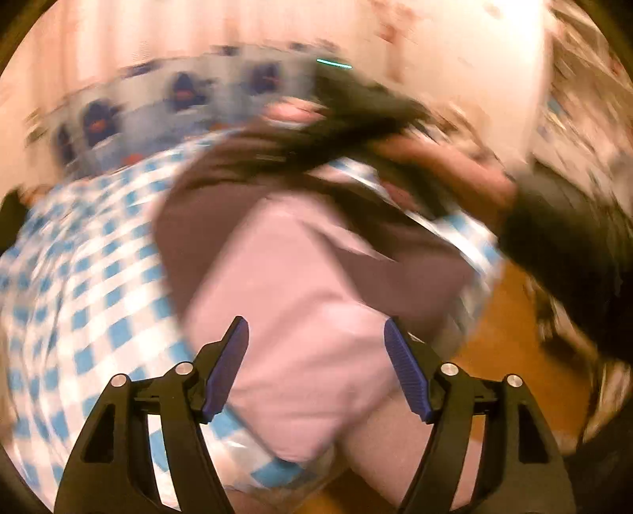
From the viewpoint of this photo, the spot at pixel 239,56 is 0.86 m away.
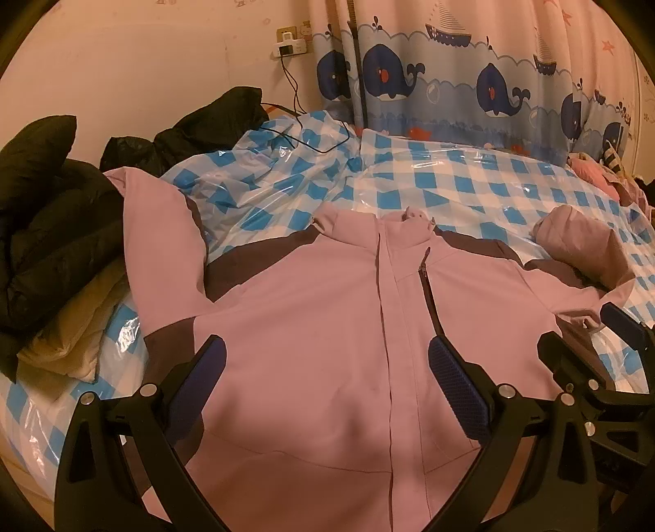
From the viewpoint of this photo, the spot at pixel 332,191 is 0.56 m away.
